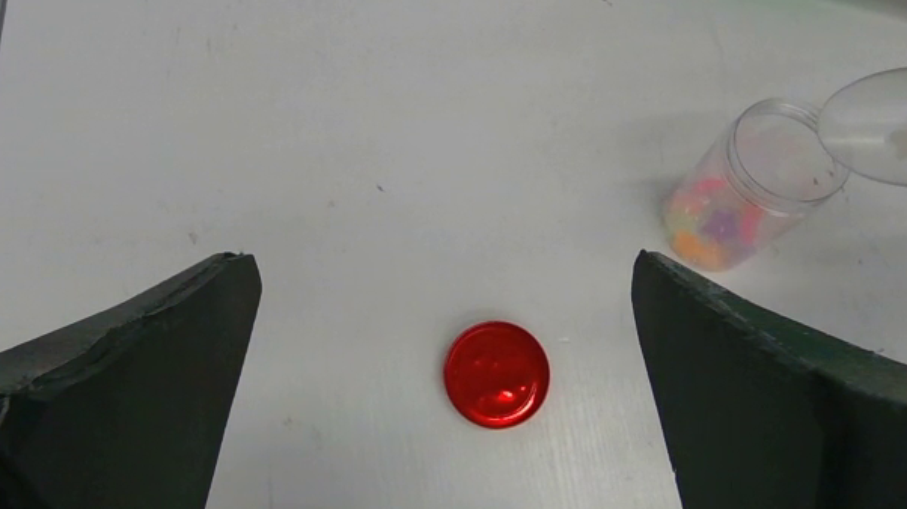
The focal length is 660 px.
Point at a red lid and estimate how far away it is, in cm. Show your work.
Location: (497, 365)
Edge pixels: (459, 337), (534, 411)
Apparent size = √((534 − 459)² + (411 − 337)²) = 105 px
Actual size ≈ 6.3 cm
Depth = focal length × actual size ÷ apparent size = 660 × 6.3 ÷ 105 = 39.6 cm
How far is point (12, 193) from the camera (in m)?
0.464
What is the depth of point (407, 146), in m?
0.469
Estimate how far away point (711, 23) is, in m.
0.507
